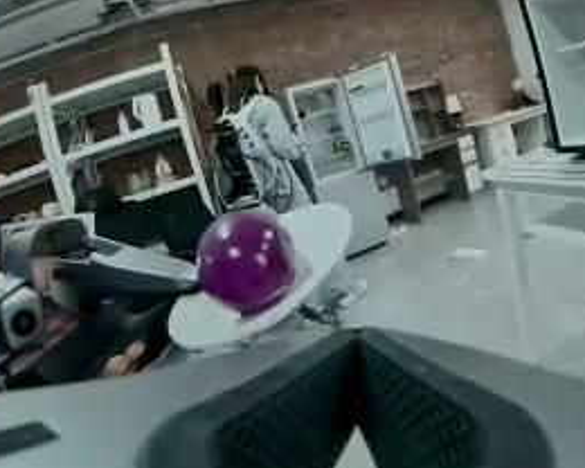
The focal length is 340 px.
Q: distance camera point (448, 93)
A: Roughly 3.3 m
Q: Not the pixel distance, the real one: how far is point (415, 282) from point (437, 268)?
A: Roughly 0.2 m
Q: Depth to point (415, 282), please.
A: Roughly 2.1 m
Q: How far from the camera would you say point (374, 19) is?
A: Roughly 3.1 m
